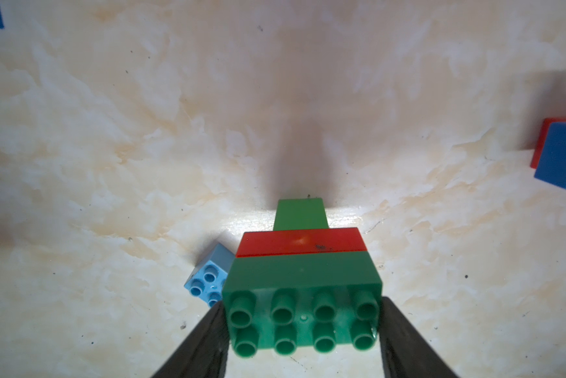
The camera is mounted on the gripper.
**Question:** How much should the end effector move right or left, up or down, and forward or back to get to the partly built carrot at (301,241)?
**Answer:** left 0.3 centimetres, then up 2.1 centimetres, then forward 2.0 centimetres

